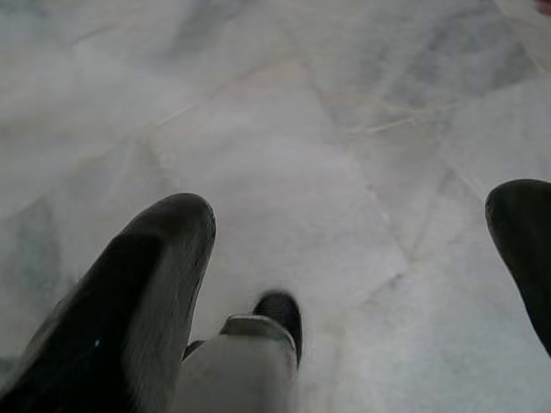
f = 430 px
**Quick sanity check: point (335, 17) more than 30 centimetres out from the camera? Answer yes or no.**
yes

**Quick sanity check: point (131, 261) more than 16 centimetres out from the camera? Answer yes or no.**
no

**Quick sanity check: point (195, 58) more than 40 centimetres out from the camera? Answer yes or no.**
yes

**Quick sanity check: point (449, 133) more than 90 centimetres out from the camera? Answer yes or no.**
no

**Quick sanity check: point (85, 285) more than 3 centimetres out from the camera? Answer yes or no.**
yes

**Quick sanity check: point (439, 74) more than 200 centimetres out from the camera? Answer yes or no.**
no

